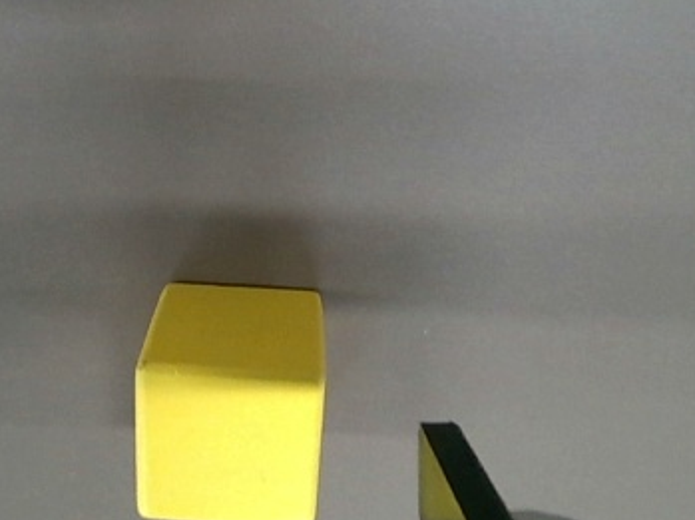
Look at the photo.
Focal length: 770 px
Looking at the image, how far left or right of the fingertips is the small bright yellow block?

8 mm to the right

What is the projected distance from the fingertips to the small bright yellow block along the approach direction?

34 mm

